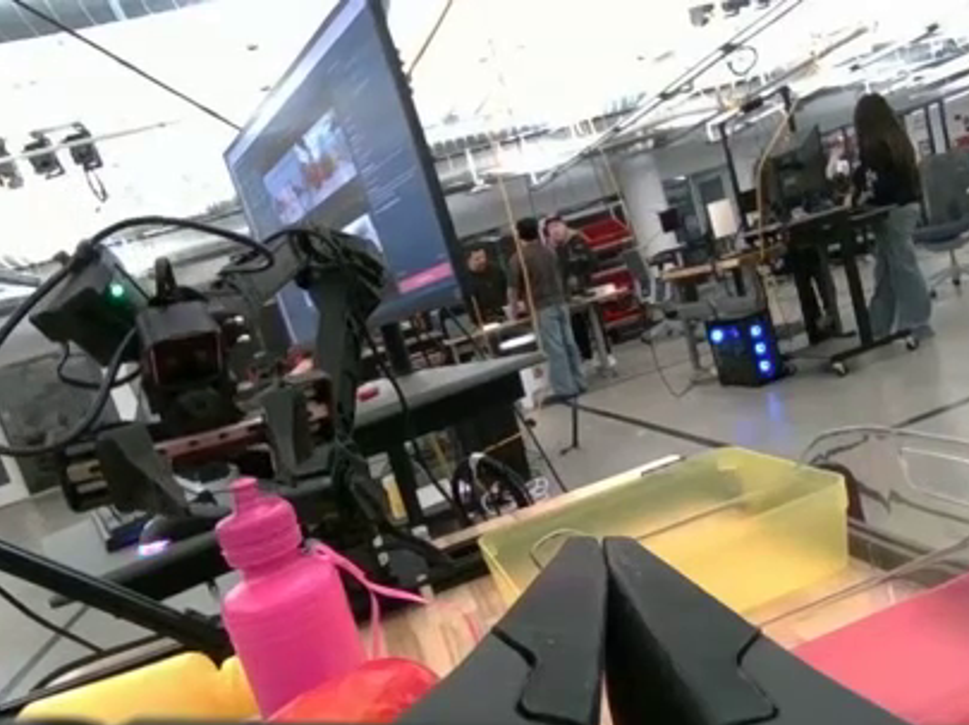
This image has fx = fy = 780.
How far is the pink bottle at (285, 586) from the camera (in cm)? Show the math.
Actual size ≈ 6.7 cm
Edges: (222, 608), (338, 569)
Size in the image = √((338 - 222)² + (608 - 569)²) = 122 px
Depth = focal length × actual size / size in the image = 780 × 6.7 / 122 = 42.8 cm
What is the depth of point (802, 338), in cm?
552.4
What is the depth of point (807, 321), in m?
5.228
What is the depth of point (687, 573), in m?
0.543
